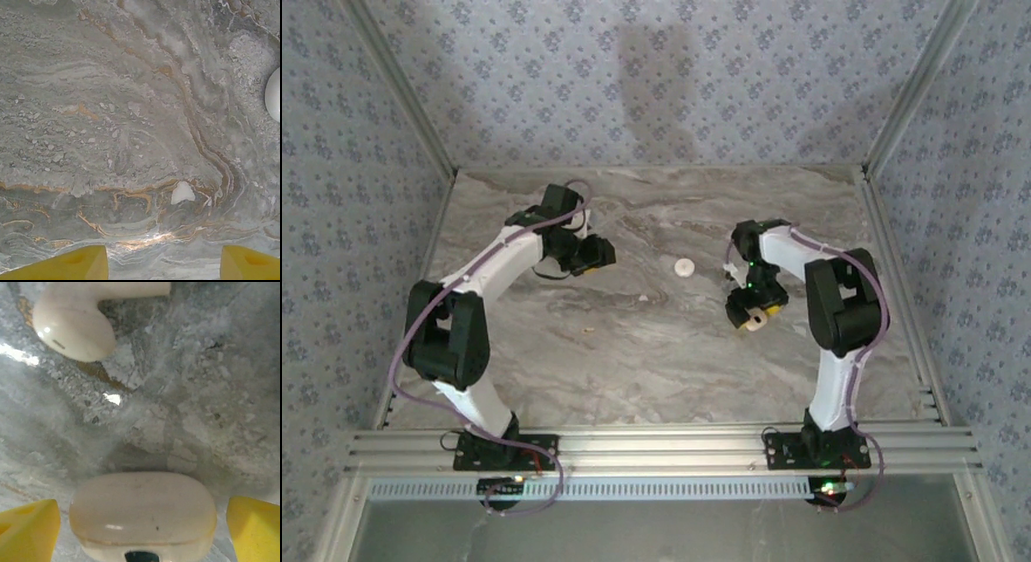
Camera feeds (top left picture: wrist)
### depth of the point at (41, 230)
18.2 centimeters

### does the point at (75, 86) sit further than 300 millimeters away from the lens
no

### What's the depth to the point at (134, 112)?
19.6 centimeters

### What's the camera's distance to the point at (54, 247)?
18.8 centimeters

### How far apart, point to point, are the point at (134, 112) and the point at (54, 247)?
10.0 centimeters

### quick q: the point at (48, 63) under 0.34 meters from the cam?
yes

